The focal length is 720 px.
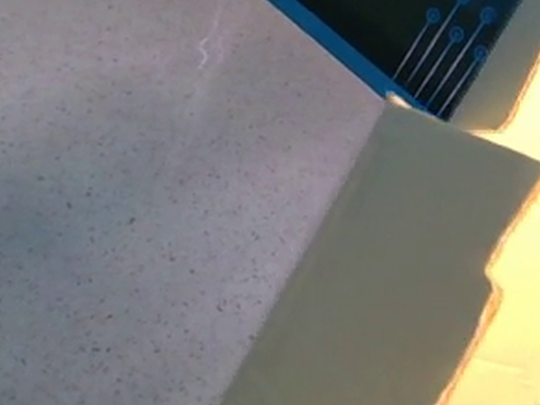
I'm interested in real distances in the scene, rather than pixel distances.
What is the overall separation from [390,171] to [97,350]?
0.372m

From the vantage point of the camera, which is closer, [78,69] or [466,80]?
[78,69]

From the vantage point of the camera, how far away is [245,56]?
789mm

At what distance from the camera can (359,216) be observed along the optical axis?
0.442 feet

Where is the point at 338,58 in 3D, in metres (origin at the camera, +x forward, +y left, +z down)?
(0.890, -0.085, -0.177)

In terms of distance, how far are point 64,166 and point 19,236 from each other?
83 mm

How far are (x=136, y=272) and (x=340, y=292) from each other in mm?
406

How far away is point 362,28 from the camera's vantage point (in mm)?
908

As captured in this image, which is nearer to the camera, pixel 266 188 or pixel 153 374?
pixel 153 374

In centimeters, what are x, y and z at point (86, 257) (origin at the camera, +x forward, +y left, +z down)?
(51.3, 12.8, 3.8)

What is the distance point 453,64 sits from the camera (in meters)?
0.845

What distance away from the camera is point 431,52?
2.818 feet

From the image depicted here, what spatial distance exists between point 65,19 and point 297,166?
0.863 feet

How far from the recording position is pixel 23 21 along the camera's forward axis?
2.225 ft

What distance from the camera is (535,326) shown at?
22.6cm

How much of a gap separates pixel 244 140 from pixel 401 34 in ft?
1.004

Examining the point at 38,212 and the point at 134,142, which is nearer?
the point at 38,212

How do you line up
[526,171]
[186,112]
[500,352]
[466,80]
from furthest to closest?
[466,80], [186,112], [500,352], [526,171]

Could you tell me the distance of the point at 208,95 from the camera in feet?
2.329

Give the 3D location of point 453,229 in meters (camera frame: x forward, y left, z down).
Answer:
(0.117, -0.030, 0.004)

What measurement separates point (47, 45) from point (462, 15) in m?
0.455

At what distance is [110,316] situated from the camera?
487mm

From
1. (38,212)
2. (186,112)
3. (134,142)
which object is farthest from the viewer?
(186,112)
